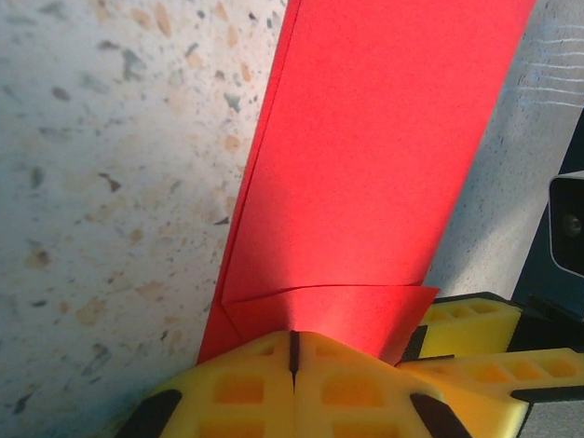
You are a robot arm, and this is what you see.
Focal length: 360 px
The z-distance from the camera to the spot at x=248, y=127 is 6 cm.
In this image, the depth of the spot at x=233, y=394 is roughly 7 cm.
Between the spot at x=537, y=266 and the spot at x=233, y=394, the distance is 66 cm.
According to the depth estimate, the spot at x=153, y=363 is 6 cm from the camera.
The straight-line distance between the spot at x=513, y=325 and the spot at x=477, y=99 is 10 cm.
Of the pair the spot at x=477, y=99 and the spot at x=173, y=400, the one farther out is the spot at x=477, y=99.
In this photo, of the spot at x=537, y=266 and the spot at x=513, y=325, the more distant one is the spot at x=537, y=266.
